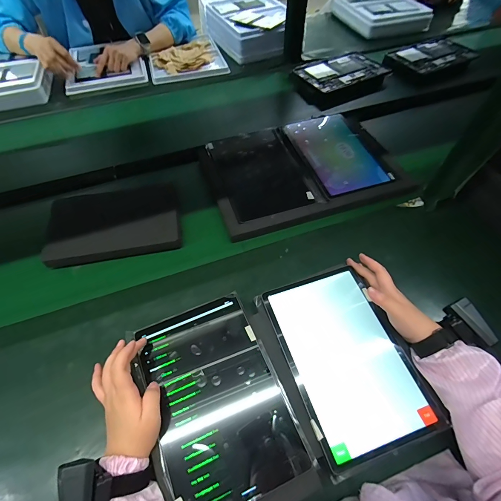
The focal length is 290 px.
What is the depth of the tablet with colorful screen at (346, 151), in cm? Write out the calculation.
Edges: (283, 127), (395, 179)
True size ≈ 28.9 cm
Size in the image = sqrt((395 - 283)^2 + (179 - 127)^2) = 123 px
Depth = focal length * true size / size in the image = 290 * 28.9 / 123 = 68.1 cm
